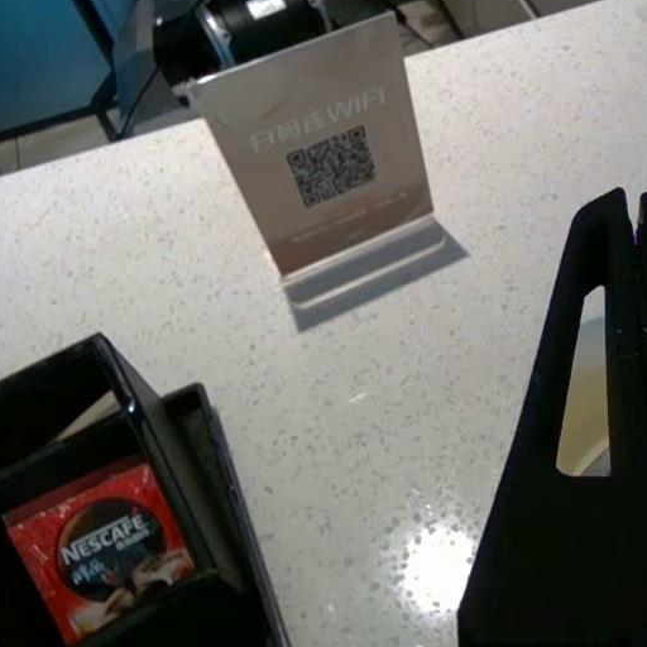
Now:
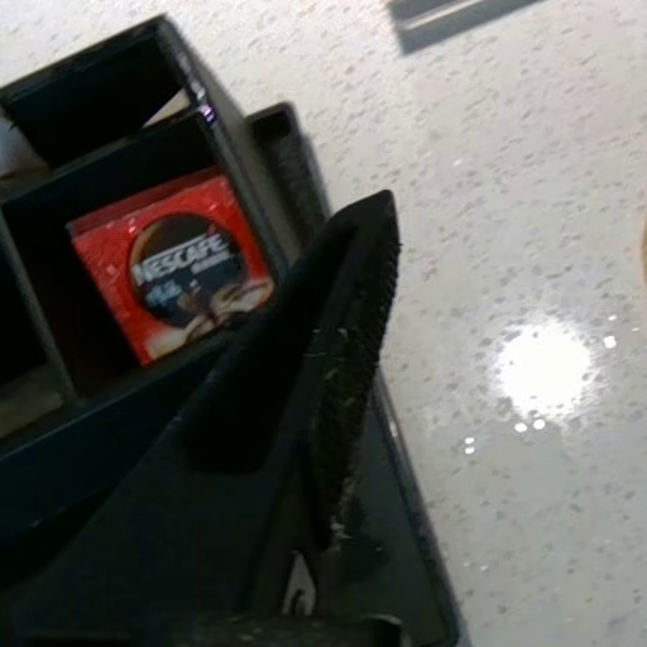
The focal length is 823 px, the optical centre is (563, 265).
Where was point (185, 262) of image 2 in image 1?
[109, 541]
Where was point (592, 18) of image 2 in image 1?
[456, 294]
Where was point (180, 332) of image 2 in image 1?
[101, 605]
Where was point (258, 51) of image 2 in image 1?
[170, 332]
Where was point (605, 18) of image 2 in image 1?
[468, 294]
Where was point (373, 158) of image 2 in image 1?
[273, 426]
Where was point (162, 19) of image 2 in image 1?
[99, 336]
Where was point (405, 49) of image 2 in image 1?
[299, 327]
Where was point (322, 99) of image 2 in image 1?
[228, 374]
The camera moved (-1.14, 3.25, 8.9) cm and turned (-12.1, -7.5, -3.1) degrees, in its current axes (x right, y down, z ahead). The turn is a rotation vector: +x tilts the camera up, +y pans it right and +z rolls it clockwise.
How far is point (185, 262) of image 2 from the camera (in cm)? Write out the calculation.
In image 1: (109, 541)
Lens distortion: small
With the camera's turn undone = (109, 541) rotated by (12.1, 7.5, 3.1) degrees = (248, 328)
Disparity in y = 328 - 262 = 66 px
Pixels from centre = 328 - 265 = 63 px
Depth = (focal length × move down - pixels from centre × move ahead) / disparity = (823 × 3.25 - 63 × 8.9) / 66 = (2674.75 - 560.7) / 66 = 2114.05 / 66 = 32.0 cm
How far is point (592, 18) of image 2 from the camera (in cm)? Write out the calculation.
In image 1: (456, 294)
Lens distortion: small
With the camera's turn undone = (456, 294) rotated by (12.1, 7.5, 3.1) degrees = (567, 116)
Disparity in y = 116 - 18 = 98 px
Pixels from centre = 116 - 265 = -149 px
Depth = (focal length × move down - pixels from centre × move ahead) / disparity = (823 × 3.25 - (-149) × 8.9) / 98 = (2674.75 - (-1326.1)) / 98 = 4000.85 / 98 = 40.8 cm
